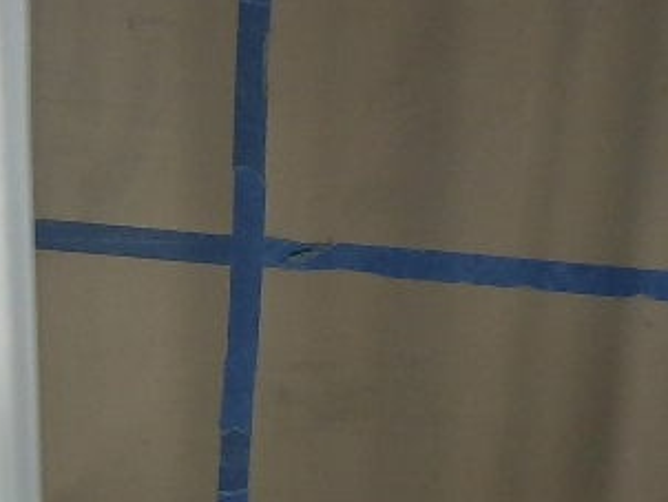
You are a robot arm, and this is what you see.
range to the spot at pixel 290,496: 34.8cm
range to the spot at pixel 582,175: 30.8cm
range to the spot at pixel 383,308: 32.6cm
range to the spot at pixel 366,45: 30.0cm
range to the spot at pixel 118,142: 31.4cm
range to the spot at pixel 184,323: 33.2cm
